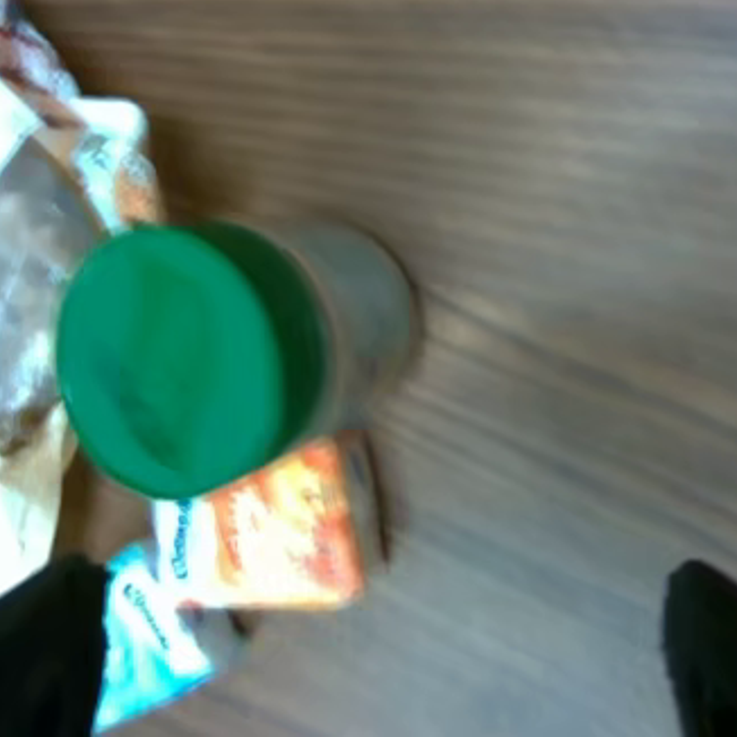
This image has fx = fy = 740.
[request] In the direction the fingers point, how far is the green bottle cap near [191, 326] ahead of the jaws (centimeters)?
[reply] 7.7 cm more.
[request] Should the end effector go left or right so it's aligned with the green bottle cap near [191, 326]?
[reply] Confirmed: left.
